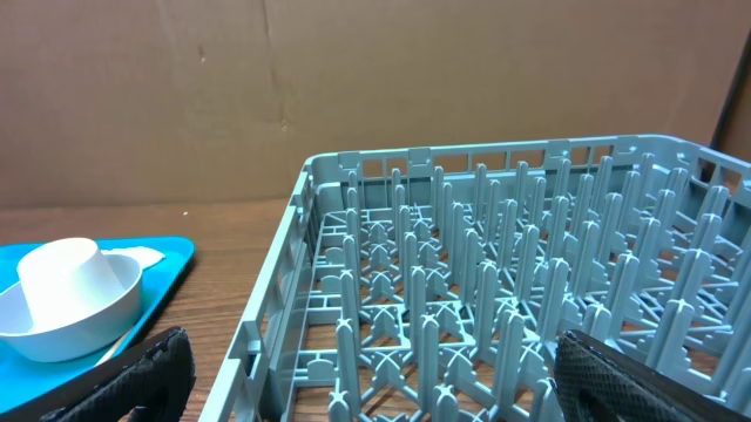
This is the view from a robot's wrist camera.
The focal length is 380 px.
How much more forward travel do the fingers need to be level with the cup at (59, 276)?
about 19.5 cm

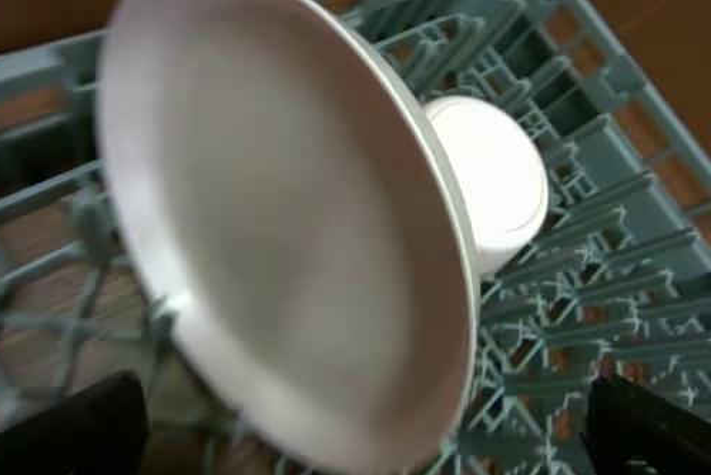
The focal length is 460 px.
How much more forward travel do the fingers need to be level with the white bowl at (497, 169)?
about 18.5 cm

